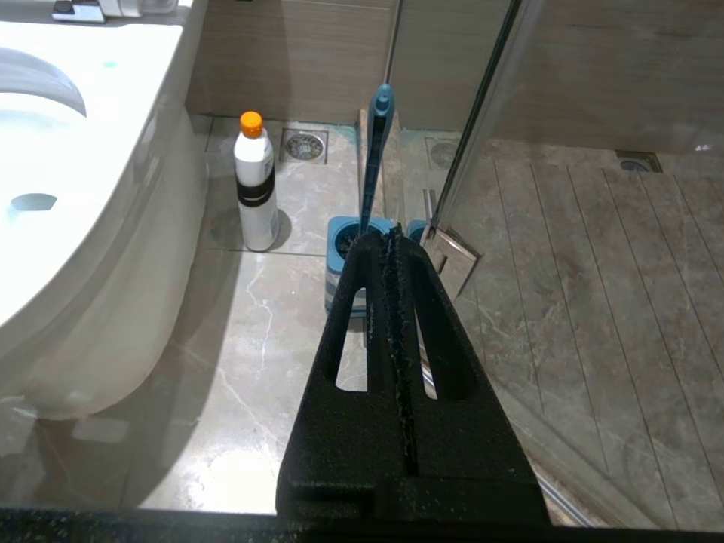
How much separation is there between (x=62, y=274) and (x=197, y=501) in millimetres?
393

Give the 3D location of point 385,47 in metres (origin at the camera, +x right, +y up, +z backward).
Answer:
(0.041, 0.396, -0.855)

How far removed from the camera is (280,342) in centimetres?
74.3

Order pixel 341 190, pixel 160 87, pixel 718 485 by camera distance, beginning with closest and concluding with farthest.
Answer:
pixel 160 87 < pixel 718 485 < pixel 341 190

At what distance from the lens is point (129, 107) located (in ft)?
1.500

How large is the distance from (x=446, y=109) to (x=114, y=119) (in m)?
0.646

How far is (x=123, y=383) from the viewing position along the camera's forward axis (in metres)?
0.674

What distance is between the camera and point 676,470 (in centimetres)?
66.6

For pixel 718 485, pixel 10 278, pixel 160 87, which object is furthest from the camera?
pixel 718 485

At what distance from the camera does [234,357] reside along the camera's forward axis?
726 mm

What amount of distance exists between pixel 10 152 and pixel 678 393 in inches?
38.45

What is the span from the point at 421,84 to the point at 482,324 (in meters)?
0.446

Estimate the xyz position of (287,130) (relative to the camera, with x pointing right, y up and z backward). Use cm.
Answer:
(-15.1, 28.6, -97.3)

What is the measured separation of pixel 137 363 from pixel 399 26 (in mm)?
673

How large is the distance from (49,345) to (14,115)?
33.3cm

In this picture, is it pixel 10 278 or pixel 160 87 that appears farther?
pixel 160 87

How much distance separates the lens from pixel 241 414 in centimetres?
68.2

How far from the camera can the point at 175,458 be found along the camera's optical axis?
0.646 m

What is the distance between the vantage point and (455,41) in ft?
2.690

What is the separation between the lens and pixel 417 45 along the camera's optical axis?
0.825m

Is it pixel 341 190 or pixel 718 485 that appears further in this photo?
pixel 341 190

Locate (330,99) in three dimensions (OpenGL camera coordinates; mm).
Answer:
(-62, 336, -943)
